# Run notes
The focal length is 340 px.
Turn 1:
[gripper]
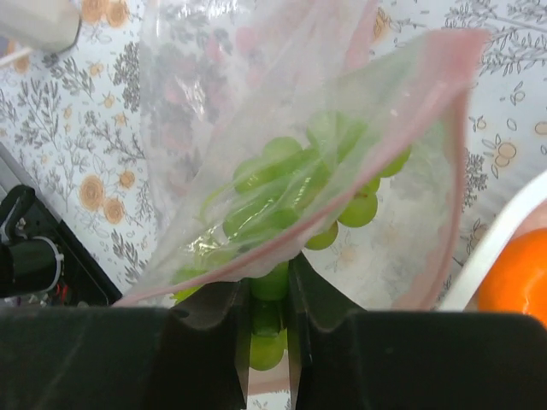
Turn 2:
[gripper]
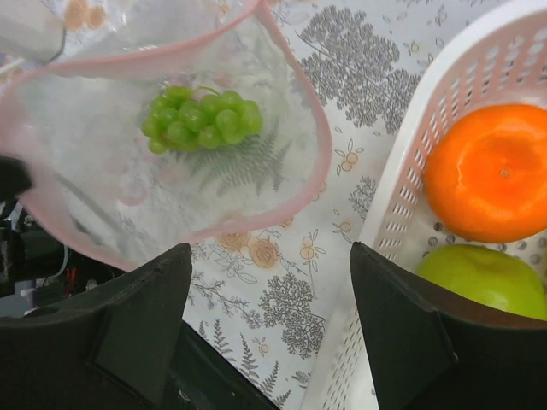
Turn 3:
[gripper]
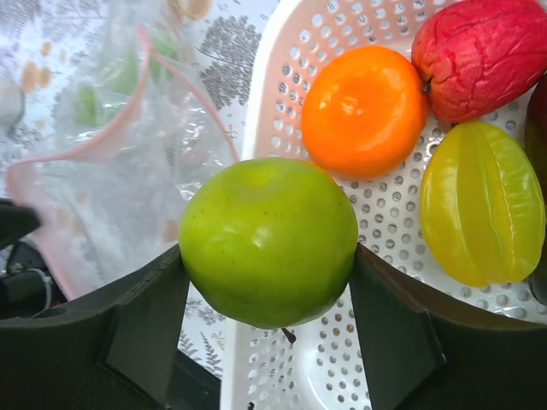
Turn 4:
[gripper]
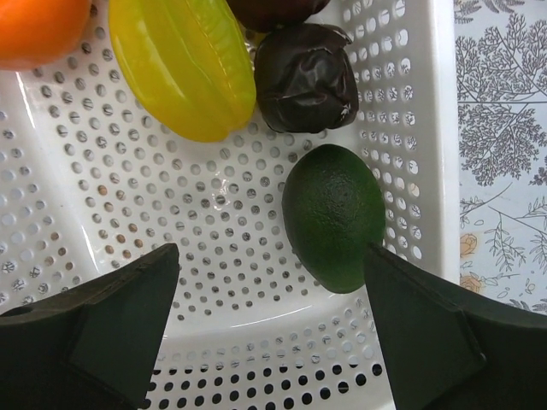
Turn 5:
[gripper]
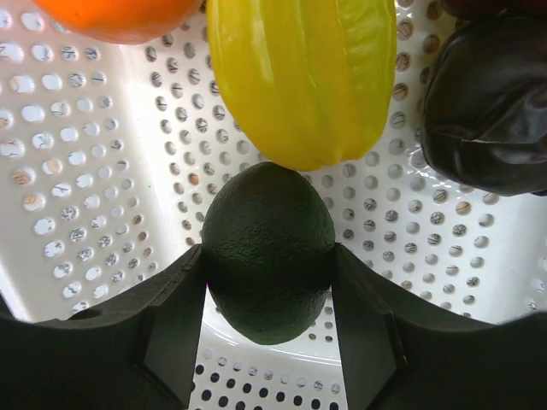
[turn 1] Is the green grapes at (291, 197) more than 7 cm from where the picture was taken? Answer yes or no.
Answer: yes
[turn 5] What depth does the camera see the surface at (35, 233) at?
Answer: The surface at (35, 233) appears at a camera distance of 14.3 cm.
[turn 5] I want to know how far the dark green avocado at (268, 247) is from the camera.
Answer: The estimated depth of the dark green avocado at (268, 247) from the camera is 12.1 cm.
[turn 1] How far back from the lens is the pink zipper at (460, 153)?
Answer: The pink zipper at (460, 153) appears at a camera distance of 23.8 cm.
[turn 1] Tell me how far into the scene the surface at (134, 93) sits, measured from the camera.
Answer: The surface at (134, 93) appears at a camera distance of 36.0 cm.
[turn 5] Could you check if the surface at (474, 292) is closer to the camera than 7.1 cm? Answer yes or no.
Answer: no
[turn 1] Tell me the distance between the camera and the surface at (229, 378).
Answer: The surface at (229, 378) sits 6.3 cm from the camera.
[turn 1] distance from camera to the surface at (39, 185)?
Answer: Along the camera's viewing axis, the surface at (39, 185) is 42.0 cm out.
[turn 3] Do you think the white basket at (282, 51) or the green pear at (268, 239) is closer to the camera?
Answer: Depth-wise, of the white basket at (282, 51) and the green pear at (268, 239), the nearer is the green pear.
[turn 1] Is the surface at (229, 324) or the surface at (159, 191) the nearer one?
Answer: Between the surface at (229, 324) and the surface at (159, 191), the one closer to the camera is the surface at (229, 324).
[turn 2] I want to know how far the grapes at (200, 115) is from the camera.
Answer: In camera coordinates, the grapes at (200, 115) have a depth of 28.0 cm.
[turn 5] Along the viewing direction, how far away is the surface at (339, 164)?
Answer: The photo places the surface at (339, 164) at a depth of 16.4 cm.
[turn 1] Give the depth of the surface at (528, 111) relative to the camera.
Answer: The surface at (528, 111) lies at roughly 22.4 cm from the camera.
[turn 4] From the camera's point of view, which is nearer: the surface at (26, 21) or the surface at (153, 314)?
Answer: In the depth comparison of the surface at (26, 21) and the surface at (153, 314), the closer one is the surface at (153, 314).
